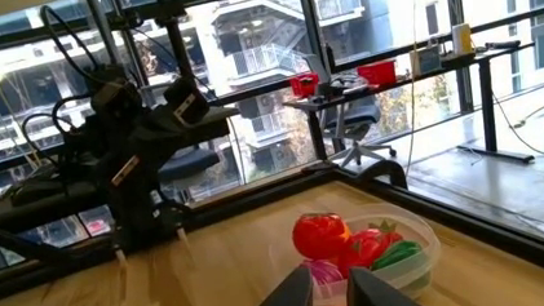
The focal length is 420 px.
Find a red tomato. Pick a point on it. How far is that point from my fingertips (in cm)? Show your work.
Where the fingertips would meet: at (338, 287), depth ~ 10.9 cm
Red tomato: at (319, 230), depth ~ 42.8 cm
Ahead = object depth - fingertip depth = 42.8 - 10.9 = 31.9 cm
Right of the fingertips ~ 1.2 cm
Down from the fingertips ~ -0.3 cm
Straight-line distance = sqrt(ahead**2 + right**2 + down**2) = sqrt(31.9**2 + 1.2**2 + (-0.3)**2) = 31.9 cm
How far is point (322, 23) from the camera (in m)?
3.656
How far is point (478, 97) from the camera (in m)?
4.051
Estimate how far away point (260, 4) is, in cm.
355.8
